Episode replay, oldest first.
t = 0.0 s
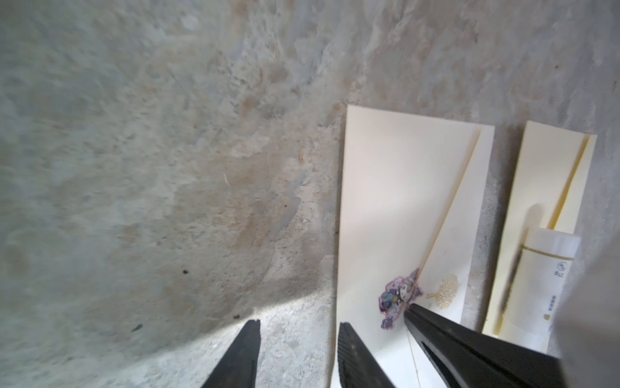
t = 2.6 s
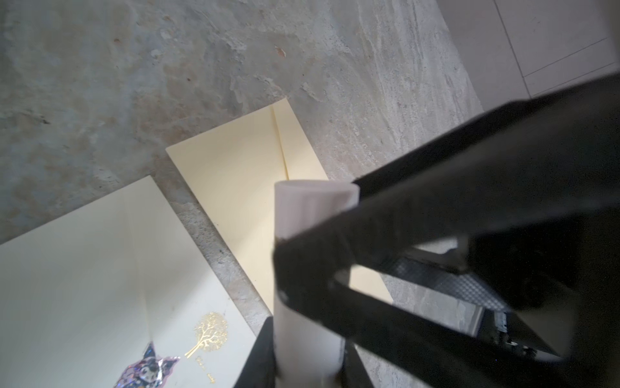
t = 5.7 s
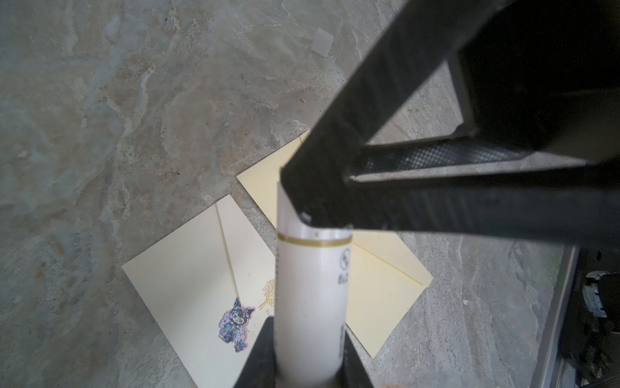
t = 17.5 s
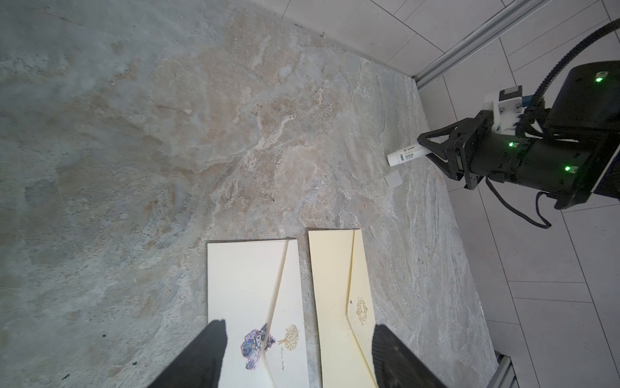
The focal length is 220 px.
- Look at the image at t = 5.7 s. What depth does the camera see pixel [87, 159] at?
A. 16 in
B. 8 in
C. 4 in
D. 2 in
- B
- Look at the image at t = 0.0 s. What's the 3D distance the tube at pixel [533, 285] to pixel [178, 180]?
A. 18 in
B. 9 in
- B
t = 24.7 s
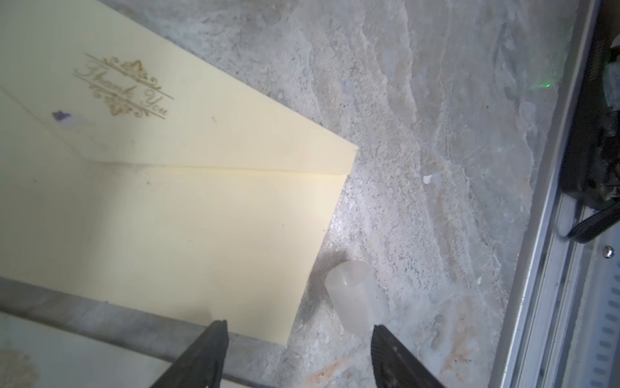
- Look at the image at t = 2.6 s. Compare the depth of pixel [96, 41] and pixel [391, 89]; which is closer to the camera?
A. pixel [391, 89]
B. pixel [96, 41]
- B
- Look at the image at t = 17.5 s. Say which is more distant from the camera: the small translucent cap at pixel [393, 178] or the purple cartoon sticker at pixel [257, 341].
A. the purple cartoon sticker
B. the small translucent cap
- B
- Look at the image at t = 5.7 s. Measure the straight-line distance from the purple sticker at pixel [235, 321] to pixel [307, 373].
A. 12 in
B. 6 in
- B
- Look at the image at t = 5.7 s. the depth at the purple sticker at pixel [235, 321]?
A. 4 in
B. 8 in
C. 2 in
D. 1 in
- B
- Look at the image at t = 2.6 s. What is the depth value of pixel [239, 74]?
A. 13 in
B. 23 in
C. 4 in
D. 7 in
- D
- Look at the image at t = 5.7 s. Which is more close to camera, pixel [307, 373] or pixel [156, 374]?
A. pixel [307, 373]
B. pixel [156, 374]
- A
